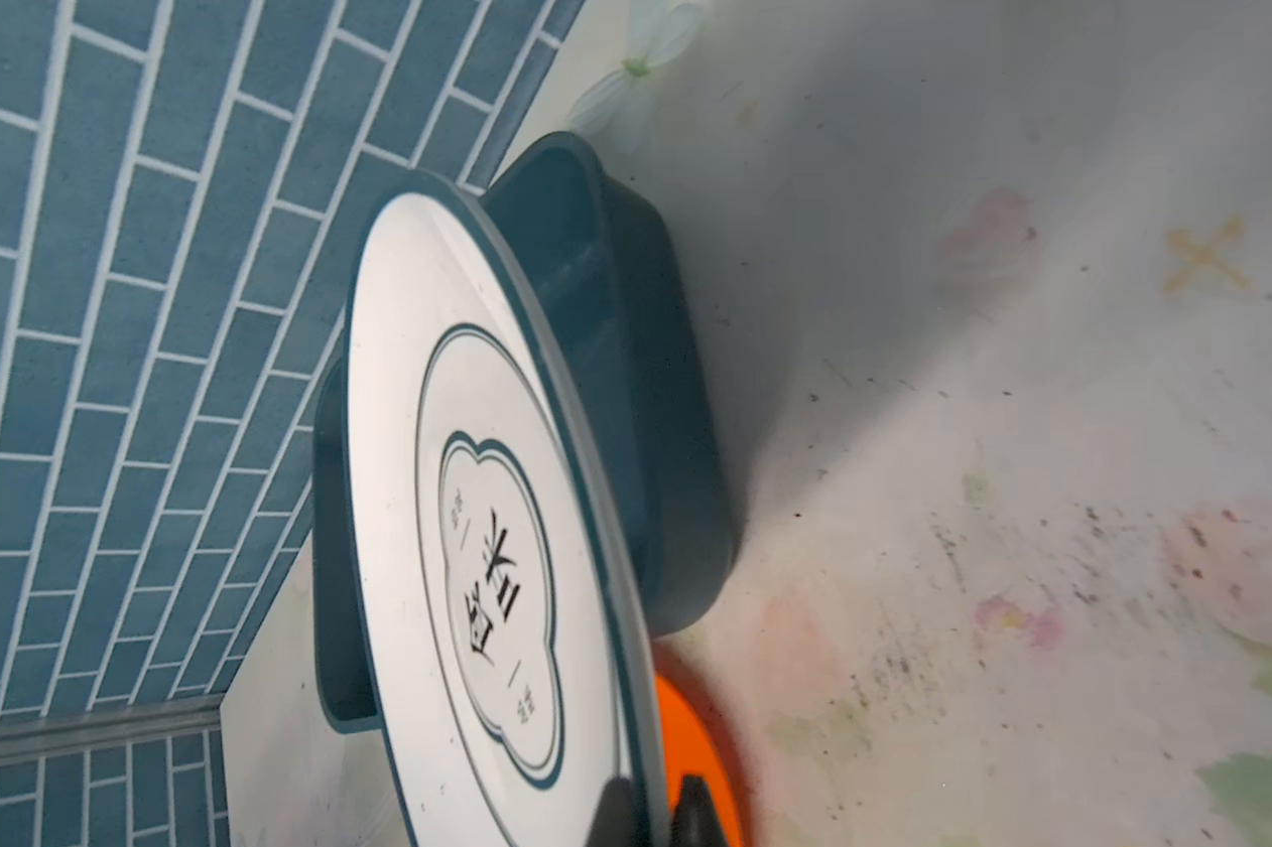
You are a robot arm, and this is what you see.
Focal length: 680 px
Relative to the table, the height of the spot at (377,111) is 0.084 m.
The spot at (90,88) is 0.238 m above the table.
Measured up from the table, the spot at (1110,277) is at 0.000 m.
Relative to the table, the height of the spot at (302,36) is 0.143 m.
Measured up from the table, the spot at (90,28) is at 0.243 m.
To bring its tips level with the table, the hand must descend 0.195 m.
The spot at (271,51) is 0.156 m above the table.
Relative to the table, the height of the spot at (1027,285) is 0.000 m.
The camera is 0.266 m above the table.
